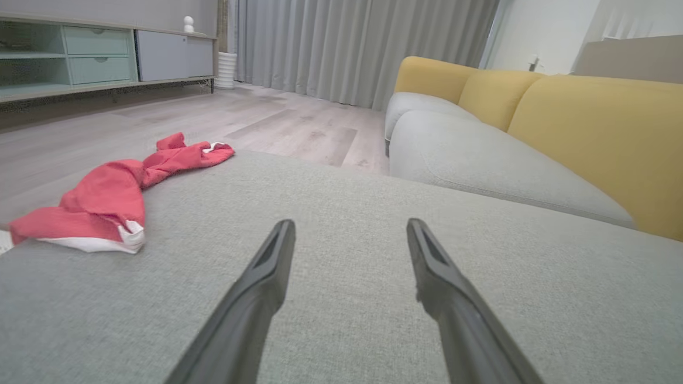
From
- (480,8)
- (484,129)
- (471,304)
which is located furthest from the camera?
(480,8)

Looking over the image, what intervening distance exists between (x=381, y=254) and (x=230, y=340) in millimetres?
231

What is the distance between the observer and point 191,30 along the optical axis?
2691 millimetres

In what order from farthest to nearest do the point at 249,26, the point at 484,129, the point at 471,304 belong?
1. the point at 249,26
2. the point at 484,129
3. the point at 471,304

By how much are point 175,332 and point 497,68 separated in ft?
11.050

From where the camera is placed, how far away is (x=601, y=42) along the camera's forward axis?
141.5cm

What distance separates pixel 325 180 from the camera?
0.439 meters

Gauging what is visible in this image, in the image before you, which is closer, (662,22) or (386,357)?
(386,357)

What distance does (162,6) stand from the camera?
7.941ft

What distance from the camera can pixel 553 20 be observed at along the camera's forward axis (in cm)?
194.2

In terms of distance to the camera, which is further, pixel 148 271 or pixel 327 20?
pixel 327 20

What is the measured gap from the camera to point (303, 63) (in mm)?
3674

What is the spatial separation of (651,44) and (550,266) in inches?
58.74

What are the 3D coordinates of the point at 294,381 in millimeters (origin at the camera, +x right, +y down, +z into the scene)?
(-29, 119, 172)

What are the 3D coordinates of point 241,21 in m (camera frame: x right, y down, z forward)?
(-1.211, -2.077, 3.570)

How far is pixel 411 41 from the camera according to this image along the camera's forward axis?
3412 millimetres

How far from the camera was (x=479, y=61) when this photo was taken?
11.155 feet

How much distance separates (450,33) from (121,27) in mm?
3158

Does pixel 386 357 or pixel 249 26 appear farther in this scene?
pixel 249 26

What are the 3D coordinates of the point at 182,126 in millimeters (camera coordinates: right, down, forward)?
(-971, -399, 1792)

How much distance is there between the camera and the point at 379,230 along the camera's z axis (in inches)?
12.50

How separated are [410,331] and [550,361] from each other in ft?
0.353
